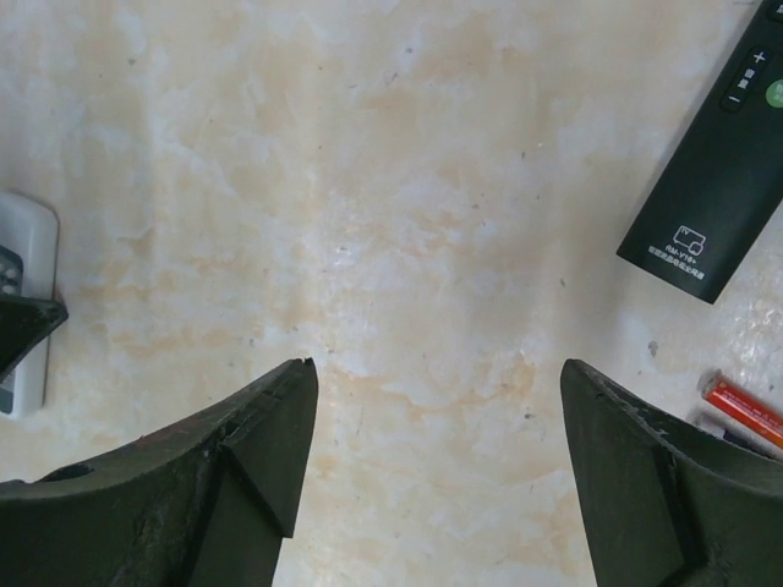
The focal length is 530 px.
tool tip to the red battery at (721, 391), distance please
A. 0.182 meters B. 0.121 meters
B
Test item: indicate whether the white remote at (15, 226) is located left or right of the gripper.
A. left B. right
A
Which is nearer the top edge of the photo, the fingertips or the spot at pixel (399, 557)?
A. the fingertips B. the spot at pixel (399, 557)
A
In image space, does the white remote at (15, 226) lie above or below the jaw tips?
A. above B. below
A
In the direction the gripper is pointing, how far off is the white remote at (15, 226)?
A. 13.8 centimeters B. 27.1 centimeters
A
